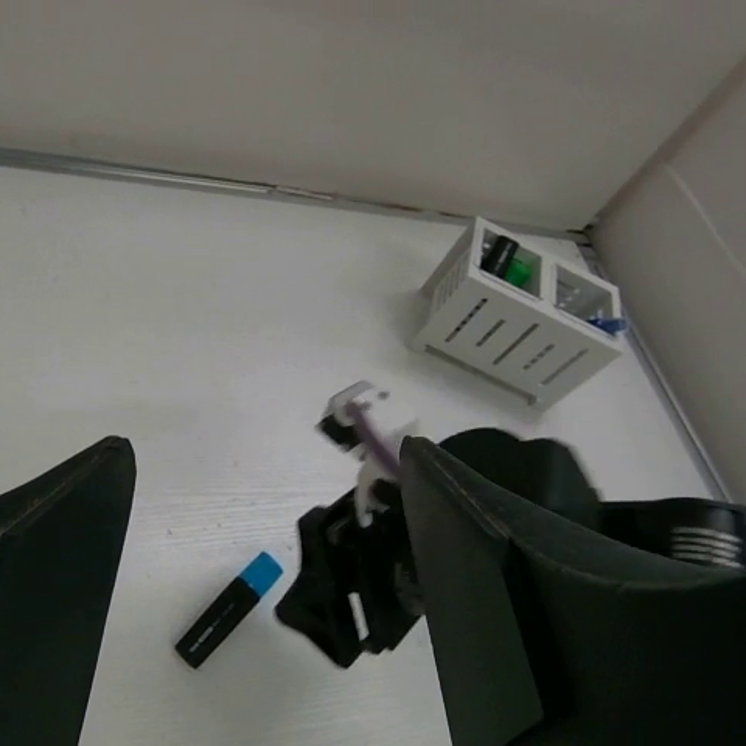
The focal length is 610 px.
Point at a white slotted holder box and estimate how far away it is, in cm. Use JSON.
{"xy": [527, 338], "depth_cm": 65.1}
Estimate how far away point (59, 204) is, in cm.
65.8
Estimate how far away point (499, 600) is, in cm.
7.9
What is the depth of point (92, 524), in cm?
11.8
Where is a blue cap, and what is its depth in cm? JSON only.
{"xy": [261, 574], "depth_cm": 50.1}
